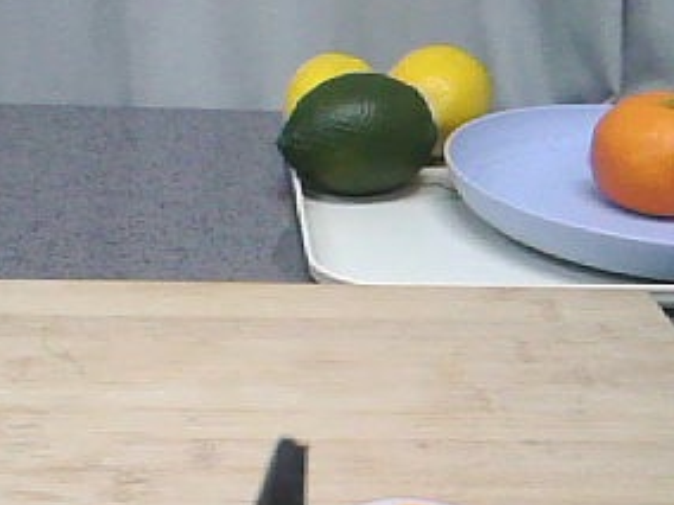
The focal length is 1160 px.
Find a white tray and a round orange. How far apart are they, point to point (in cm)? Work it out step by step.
White tray: pixel (418, 233), depth ≈ 62.0 cm
Round orange: pixel (668, 148), depth ≈ 59.9 cm
Offset across the image ≈ 13.1 cm
Depth offset = 62.0 - 59.9 = 2.1 cm
Distance = √(offset across the image² + depth offset²) = √(13.1² + 2.1²) = 13.3 cm
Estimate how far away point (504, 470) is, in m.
0.395
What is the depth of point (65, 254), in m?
0.584
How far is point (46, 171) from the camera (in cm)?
69.1
